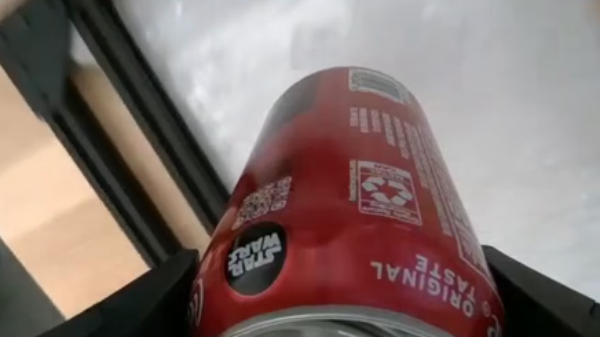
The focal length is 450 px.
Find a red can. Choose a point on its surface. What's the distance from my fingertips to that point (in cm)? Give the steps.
Where the fingertips would meet: pixel (317, 268), depth ≈ 11.0 cm
Red can: pixel (348, 241), depth ≈ 7.4 cm
Ahead = object depth - fingertip depth = 7.4 - 11.0 = -3.6 cm
Right of the fingertips ≈ 0.2 cm
Down from the fingertips ≈ -1.1 cm
Total distance = sqrt(ahead^2 + right^2 + down^2) = sqrt((-3.6)^2 + 0.2^2 + (-1.1)^2) = 3.8 cm
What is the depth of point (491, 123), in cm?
25.6
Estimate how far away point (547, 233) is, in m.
0.274
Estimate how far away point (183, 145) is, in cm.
28.7
